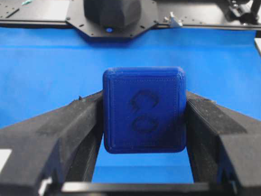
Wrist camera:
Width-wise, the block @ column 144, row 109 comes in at 38 mm.
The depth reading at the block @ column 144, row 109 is 135 mm.
